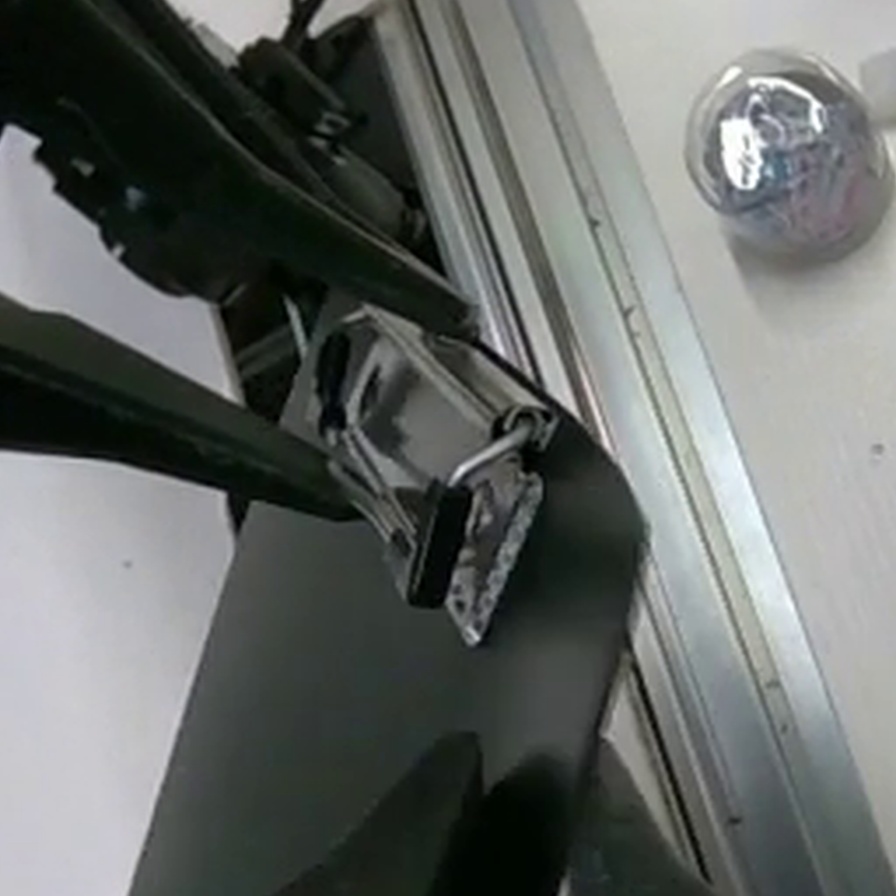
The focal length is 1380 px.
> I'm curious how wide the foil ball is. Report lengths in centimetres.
5.9 cm
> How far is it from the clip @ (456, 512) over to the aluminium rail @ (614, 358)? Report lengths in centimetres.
36.6 cm
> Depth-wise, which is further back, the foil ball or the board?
the foil ball
